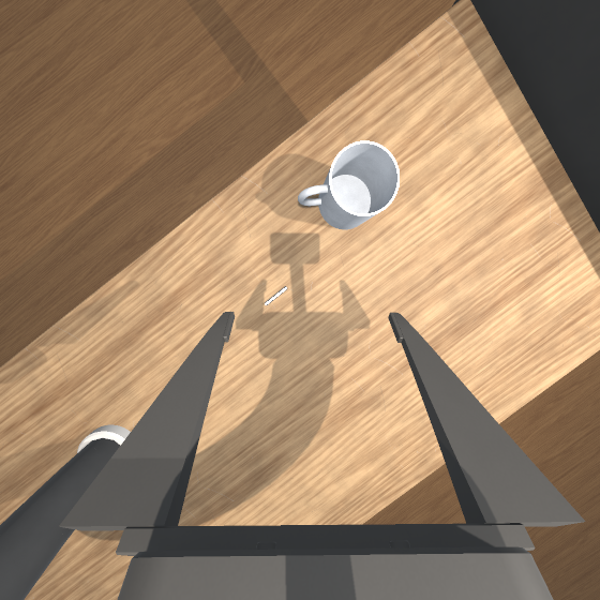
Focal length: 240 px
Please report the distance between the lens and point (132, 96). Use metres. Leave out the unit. 1.037
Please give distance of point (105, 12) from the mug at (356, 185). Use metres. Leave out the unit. 1.452
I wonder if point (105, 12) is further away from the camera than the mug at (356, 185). yep
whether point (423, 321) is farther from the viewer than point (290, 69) nope
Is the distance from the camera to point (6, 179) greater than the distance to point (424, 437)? yep
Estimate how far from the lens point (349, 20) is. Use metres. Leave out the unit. 1.049
